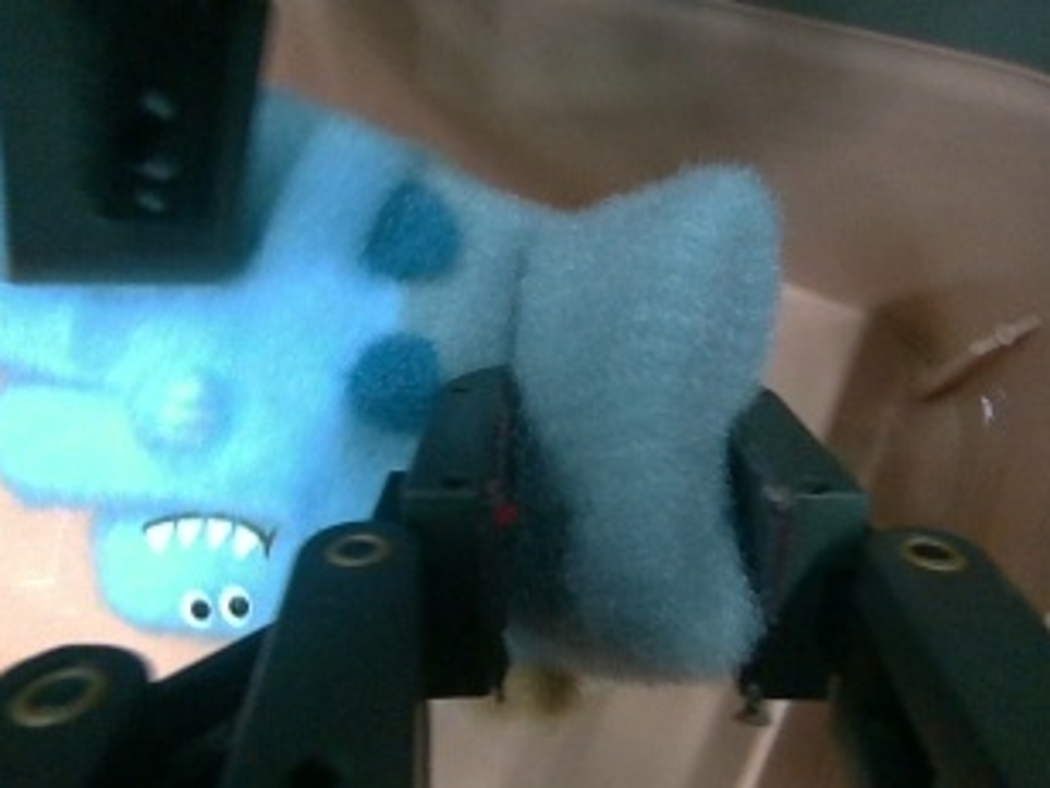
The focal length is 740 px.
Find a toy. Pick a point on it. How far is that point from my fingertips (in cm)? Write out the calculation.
Where the fingertips would meet: at (594, 459), depth ≈ 11.4 cm
Toy: at (209, 414), depth ≈ 9.0 cm
Forward = object depth - fingertip depth = 9.0 - 11.4 = -2.4 cm
Right of the fingertips ≈ -4.9 cm
Down from the fingertips ≈ -0.7 cm
Total distance = sqrt(forward^2 + right^2 + down^2) = sqrt((-2.4)^2 + (-4.9)^2 + (-0.7)^2) = 5.5 cm
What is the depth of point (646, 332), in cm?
8.5
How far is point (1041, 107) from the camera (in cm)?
8.3
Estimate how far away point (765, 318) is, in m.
0.09
